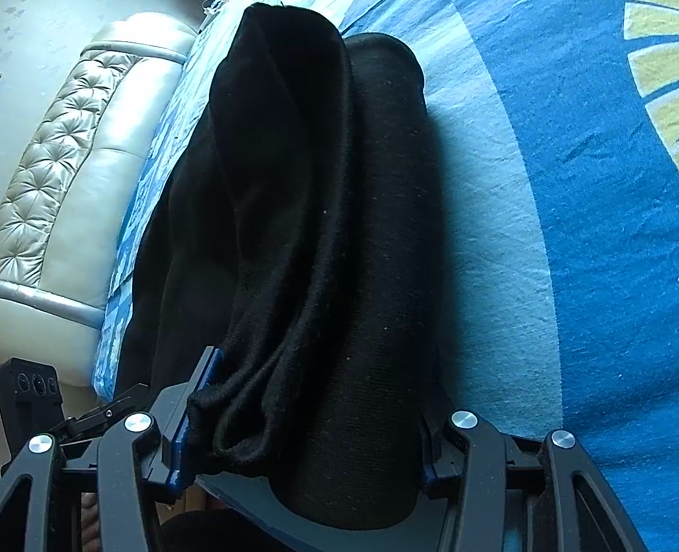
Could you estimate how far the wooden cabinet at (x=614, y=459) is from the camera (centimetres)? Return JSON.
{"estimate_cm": null}
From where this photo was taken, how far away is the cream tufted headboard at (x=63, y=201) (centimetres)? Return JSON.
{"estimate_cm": 94}
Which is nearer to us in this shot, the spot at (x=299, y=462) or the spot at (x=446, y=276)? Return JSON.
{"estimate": "spot at (x=299, y=462)"}
